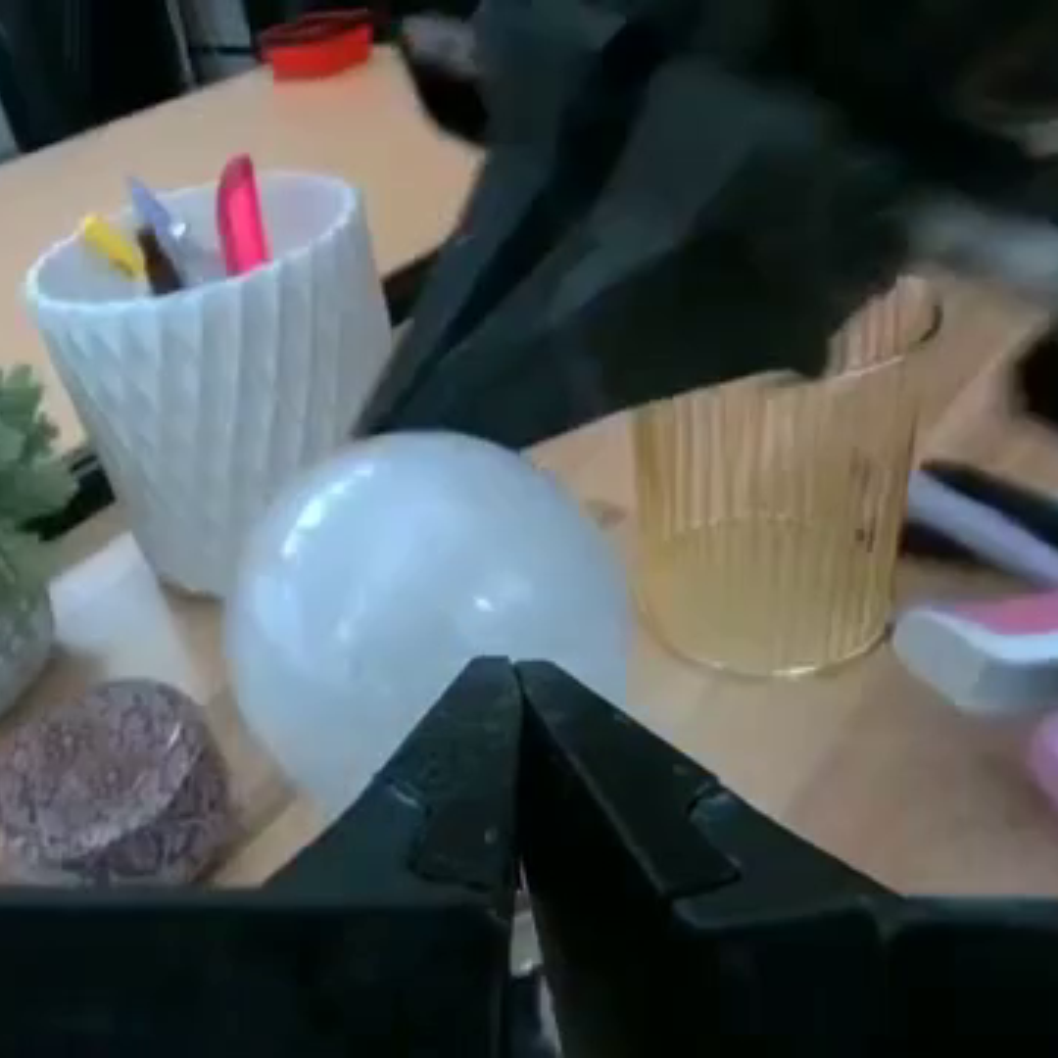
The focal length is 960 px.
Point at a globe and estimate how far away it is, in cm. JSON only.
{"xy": [421, 601], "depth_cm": 12.4}
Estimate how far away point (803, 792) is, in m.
0.252
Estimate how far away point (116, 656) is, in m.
0.346
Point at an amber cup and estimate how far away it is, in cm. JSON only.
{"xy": [777, 468], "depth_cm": 25.0}
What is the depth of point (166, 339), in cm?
28.8
